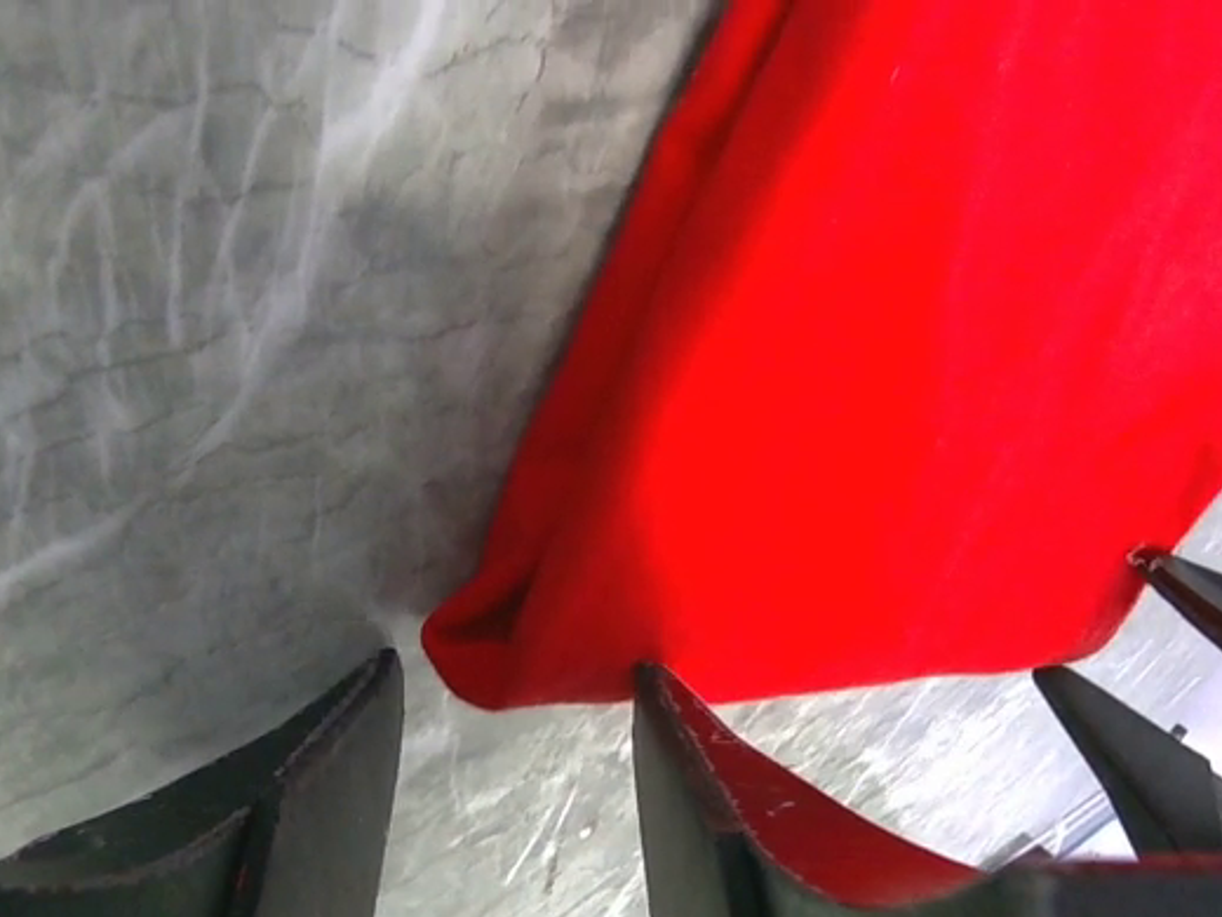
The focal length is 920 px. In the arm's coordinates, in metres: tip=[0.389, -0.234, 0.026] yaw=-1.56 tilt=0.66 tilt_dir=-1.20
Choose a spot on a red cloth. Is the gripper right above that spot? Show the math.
Red cloth: pixel (943, 323)
Spot straight below the gripper: (514, 679)
Gap right in the image ≈ 0.089 m
Gap up in the image ≈ 0.040 m
Image right, in the arm's axes = (cos(yaw), sin(yaw)) = (cos(-1.56), sin(-1.56)) = (0.011, -1.000)
Image up, in the arm's axes = (-sin(yaw), cos(yaw)) = (1.000, 0.011)
Move = gap right · image right + gap up · image up = 0.089 · (0.011, -1.000) + 0.040 · (1.000, 0.011) = (0.041, -0.089) m
Goal = tip + move = (0.389, -0.234) + (0.041, -0.089) = (0.430, -0.323) m
Length of the move = √(0.041² + (-0.089)²) = 0.098 m
Lined up (within 0.02 m)? 0.098 ≥ 0.02, so no
